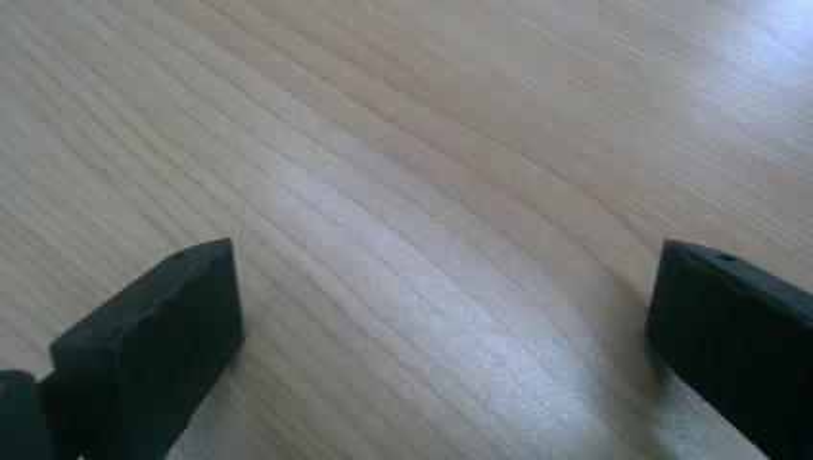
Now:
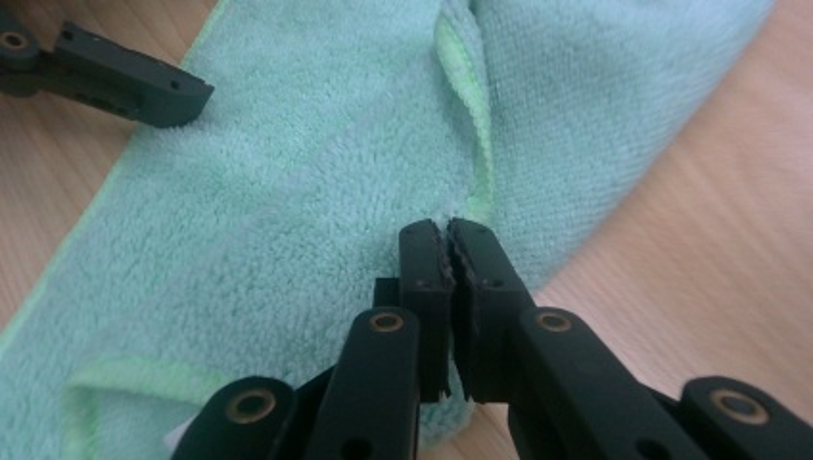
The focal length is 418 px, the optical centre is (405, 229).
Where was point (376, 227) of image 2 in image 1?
out of view
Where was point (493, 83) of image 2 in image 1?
out of view
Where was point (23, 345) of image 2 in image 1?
out of view
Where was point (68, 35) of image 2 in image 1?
moved
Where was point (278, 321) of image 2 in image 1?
out of view
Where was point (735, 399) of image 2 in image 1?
on the gripper
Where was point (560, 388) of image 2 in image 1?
on the gripper
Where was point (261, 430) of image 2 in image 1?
on the gripper
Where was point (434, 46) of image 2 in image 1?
out of view
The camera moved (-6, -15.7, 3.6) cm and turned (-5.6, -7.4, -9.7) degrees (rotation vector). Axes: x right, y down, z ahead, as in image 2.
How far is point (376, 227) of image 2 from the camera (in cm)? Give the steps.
Match in image 1: out of view, so can't triangulate
Depth by eye ≈ 11.2 cm
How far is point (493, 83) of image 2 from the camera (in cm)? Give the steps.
Match in image 1: out of view, so can't triangulate
Depth by eye ≈ 12.8 cm
